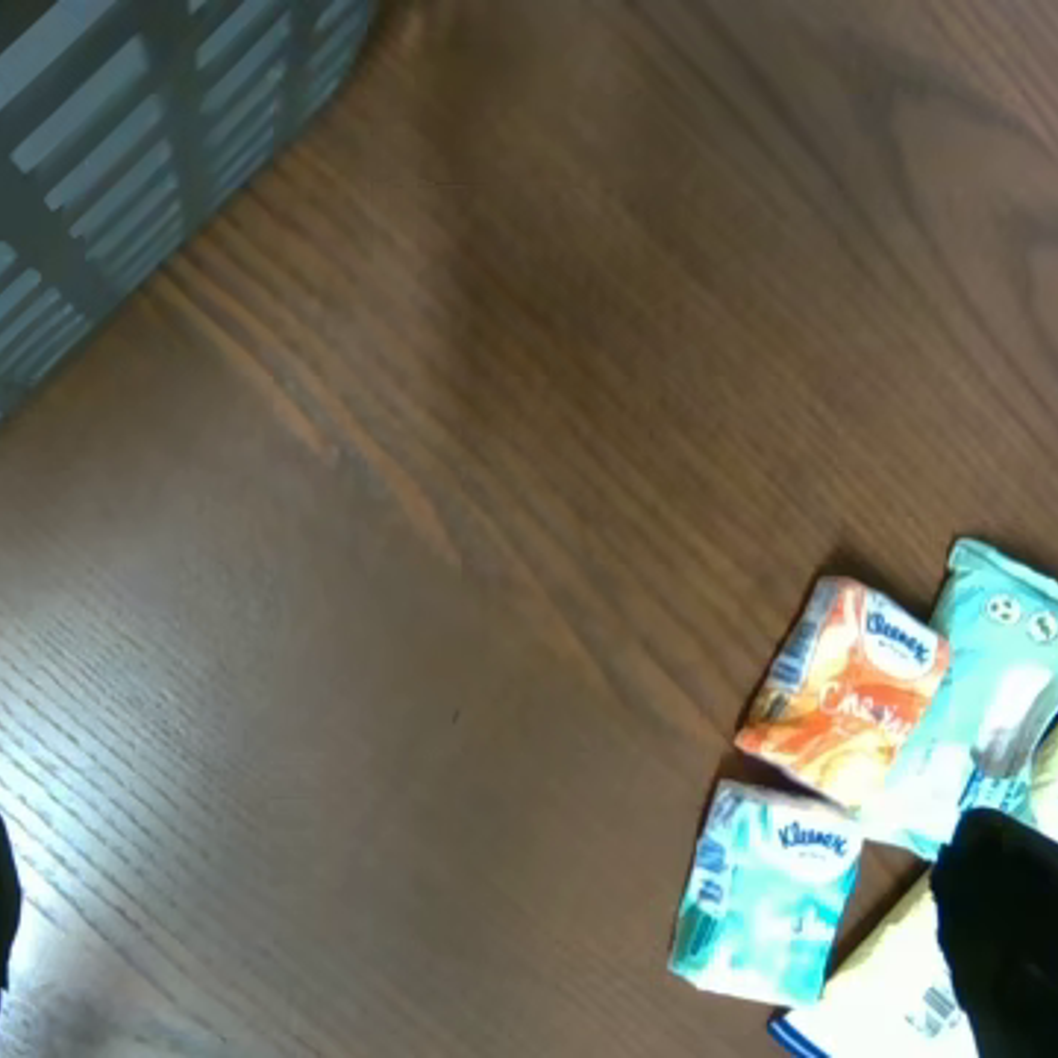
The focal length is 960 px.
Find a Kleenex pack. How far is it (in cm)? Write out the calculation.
Location: (771, 880)
Edge pixels: (740, 997), (795, 793)
Apparent size = √((795 − 740)² + (997 − 793)²) = 211 px
Physical size ≈ 7.7 cm
Depth = focal length × physical size / apparent size = 960 × 7.7 / 211 = 35.0 cm
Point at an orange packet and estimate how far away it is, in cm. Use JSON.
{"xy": [847, 683], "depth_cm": 34.1}
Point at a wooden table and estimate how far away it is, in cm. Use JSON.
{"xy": [401, 442], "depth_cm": 34.1}
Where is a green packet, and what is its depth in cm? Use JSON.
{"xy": [1006, 662], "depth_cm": 35.5}
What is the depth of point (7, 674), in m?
0.319
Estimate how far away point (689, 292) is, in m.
0.360
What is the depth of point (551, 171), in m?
0.349
